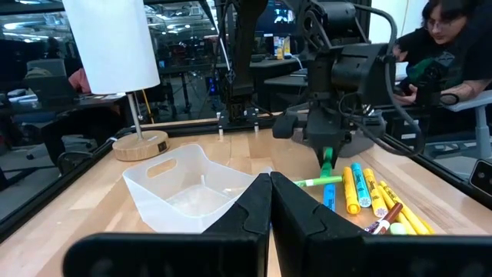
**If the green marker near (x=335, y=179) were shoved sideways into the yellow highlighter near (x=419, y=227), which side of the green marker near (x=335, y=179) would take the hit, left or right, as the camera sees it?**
right

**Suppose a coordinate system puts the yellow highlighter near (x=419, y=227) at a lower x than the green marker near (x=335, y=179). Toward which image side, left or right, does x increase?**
left

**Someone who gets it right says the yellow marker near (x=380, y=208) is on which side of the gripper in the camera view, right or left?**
right

